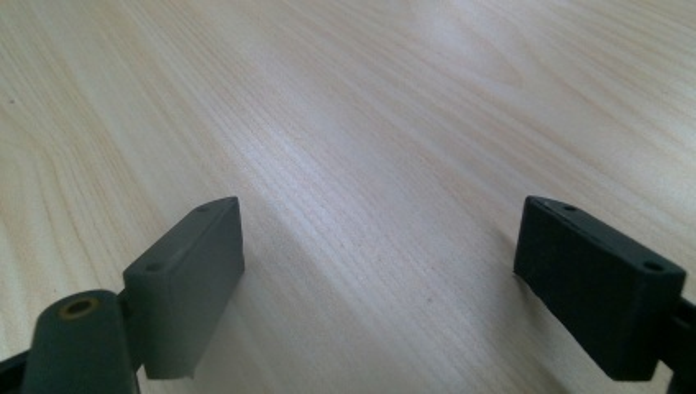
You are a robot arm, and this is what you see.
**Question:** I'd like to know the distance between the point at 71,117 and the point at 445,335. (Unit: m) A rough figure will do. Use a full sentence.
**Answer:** In the real scene, the point at 71,117 and the point at 445,335 are separated by 0.15m, point to point.

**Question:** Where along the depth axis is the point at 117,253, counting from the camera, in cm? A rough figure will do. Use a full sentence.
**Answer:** In this image, the depth of the point at 117,253 is roughly 11cm.

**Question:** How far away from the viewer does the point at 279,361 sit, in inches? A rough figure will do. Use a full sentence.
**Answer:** The estimated depth of the point at 279,361 from the camera is 4in.

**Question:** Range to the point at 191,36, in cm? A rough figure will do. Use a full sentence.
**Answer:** The distance from the camera to the point at 191,36 is 15cm.

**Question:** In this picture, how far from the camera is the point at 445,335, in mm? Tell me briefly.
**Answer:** Measured from the camera, the point at 445,335 is 94mm away.

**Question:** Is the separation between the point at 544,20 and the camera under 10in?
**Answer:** Yes.

